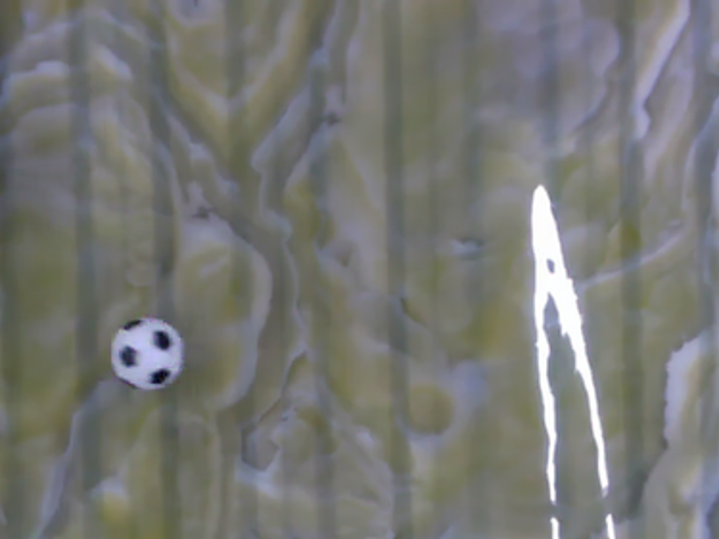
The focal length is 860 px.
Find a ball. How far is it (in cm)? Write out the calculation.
Pixel: (146, 348)
Edge pixels: (112, 353), (183, 353)
Apparent size = 183 − 112 = 71 px
Actual size ≈ 3.4 cm
Depth = focal length × actual size / apparent size = 860 × 3.4 / 71 = 41.2 cm
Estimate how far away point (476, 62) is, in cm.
44.5
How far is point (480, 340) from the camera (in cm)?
44.7
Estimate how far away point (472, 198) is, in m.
0.445
